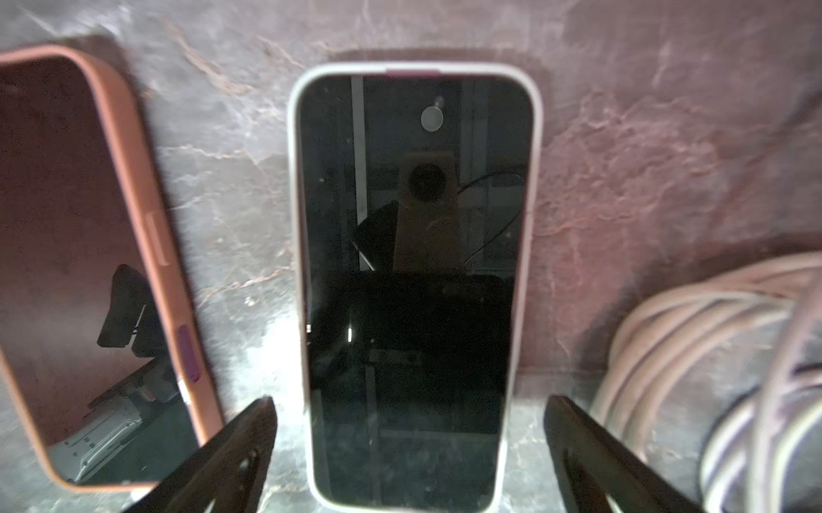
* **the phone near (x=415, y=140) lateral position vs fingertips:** 0.002 m right
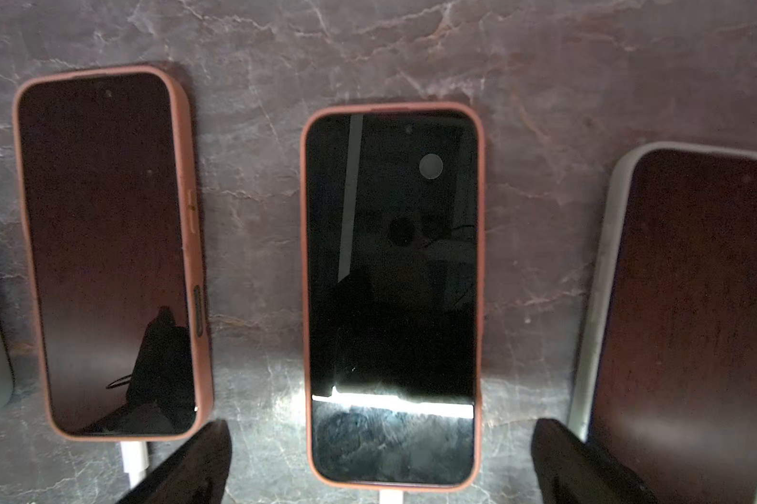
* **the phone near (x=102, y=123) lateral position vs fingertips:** 0.117 m left
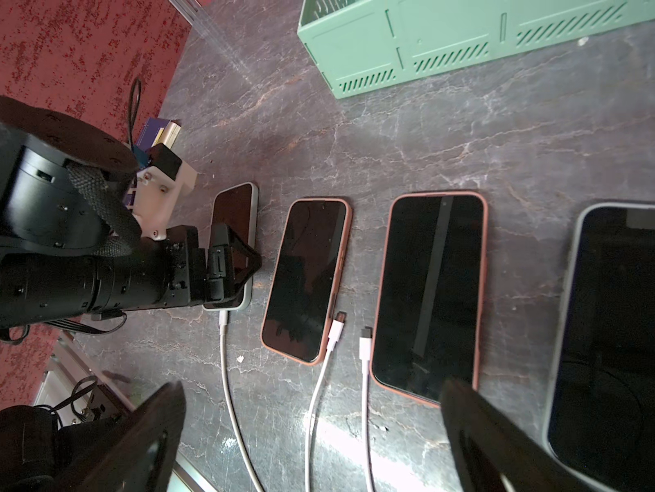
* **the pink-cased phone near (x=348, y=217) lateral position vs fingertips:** 0.036 m right
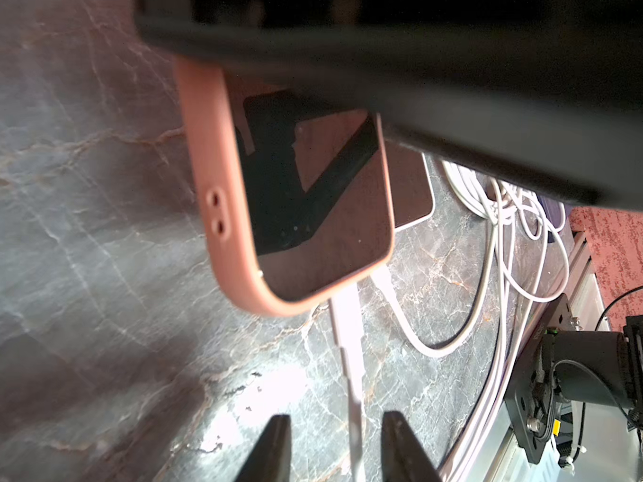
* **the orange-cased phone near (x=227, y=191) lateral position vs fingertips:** 0.018 m left
